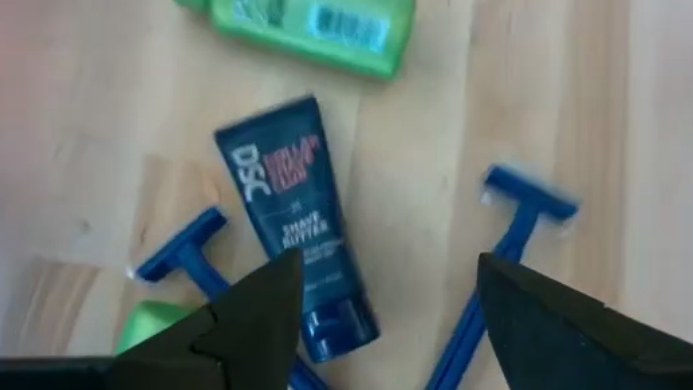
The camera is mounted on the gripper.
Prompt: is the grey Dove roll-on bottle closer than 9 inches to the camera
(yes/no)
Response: There isn't a grey Dove roll-on bottle in this view.

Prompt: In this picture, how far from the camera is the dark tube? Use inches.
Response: 6.7 inches

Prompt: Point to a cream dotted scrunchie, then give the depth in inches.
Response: I can't spot any cream dotted scrunchie.

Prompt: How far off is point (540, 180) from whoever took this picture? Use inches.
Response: 7.8 inches

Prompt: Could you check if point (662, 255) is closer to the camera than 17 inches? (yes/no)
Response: Yes

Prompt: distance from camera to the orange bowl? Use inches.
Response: I can't spot any orange bowl.

